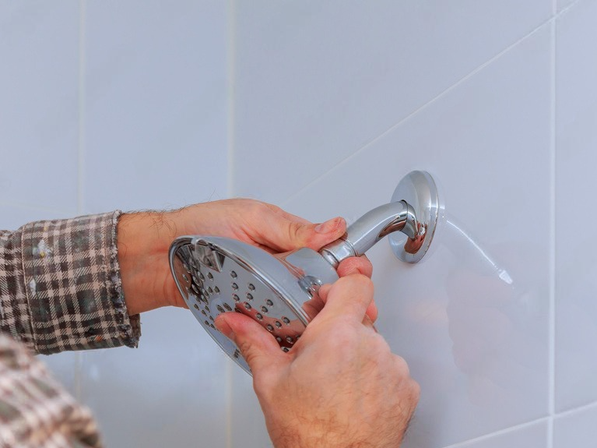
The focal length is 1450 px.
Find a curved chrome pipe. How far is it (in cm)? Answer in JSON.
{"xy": [372, 231], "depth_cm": 105.4}
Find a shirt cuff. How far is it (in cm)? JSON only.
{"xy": [75, 284], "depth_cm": 117.0}
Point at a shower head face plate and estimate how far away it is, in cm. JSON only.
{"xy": [249, 287], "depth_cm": 97.2}
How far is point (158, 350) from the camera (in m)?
1.383
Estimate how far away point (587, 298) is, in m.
0.947
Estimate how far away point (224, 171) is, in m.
1.472
